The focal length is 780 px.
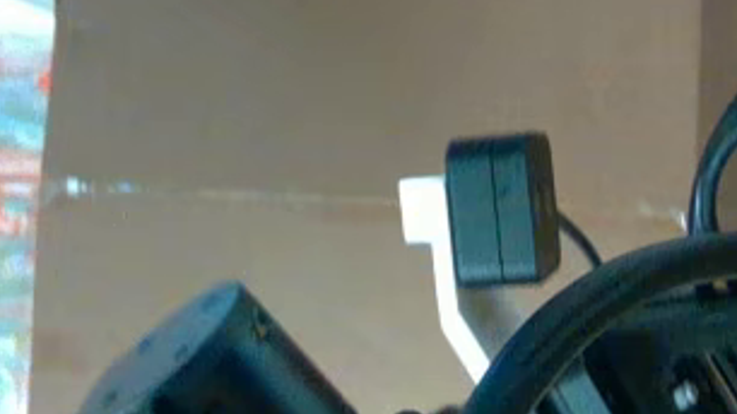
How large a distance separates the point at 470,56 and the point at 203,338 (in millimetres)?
726

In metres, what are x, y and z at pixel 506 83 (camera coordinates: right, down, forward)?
(0.162, -0.144, 0.893)

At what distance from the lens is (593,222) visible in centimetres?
89.1

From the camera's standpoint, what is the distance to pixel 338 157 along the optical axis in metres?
0.92

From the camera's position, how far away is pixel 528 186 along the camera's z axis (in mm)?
212

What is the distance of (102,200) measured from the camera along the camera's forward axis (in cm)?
95.5

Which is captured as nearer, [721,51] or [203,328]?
[203,328]

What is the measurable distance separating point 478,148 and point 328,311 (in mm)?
719

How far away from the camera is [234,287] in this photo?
0.24m

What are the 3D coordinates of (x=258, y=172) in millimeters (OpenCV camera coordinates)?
(-124, -42, 930)

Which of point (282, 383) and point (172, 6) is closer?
point (282, 383)

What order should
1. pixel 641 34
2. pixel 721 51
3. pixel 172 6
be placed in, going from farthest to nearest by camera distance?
pixel 172 6
pixel 641 34
pixel 721 51

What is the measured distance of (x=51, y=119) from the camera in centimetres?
96.5

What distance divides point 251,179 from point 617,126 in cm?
43.0

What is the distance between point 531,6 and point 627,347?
0.74m

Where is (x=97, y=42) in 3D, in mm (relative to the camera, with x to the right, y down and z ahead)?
(-316, -196, 953)

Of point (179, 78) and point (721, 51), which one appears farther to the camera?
point (179, 78)

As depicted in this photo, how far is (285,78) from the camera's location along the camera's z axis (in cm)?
92.3

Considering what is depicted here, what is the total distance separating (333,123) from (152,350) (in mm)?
687

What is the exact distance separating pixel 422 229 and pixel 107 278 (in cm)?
78.7

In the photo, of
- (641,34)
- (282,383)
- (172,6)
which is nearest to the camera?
(282,383)

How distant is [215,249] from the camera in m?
0.94

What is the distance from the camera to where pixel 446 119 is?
0.90 m
